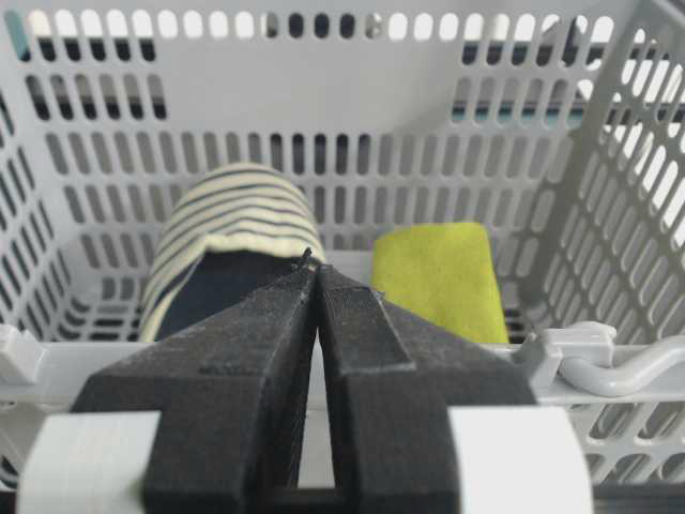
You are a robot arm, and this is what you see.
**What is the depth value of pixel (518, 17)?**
396 millimeters

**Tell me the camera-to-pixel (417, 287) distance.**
418 millimeters

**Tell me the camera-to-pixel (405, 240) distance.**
443 millimeters

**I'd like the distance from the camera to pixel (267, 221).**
419 millimeters

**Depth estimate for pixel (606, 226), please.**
433 millimeters

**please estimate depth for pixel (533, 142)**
466 millimeters

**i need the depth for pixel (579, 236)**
476 millimeters

